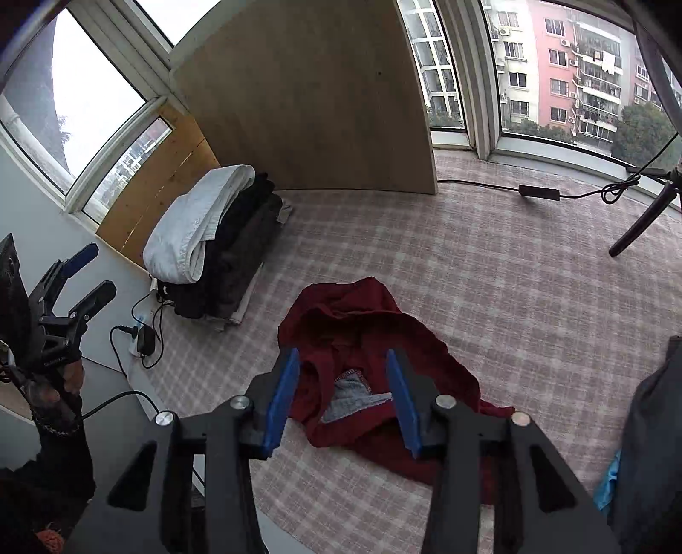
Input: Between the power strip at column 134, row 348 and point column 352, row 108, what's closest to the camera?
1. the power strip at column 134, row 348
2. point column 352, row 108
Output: 2
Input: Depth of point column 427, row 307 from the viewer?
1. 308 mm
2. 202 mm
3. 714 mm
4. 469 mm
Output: 1
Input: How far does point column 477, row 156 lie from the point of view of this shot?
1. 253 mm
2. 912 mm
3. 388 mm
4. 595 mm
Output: 3
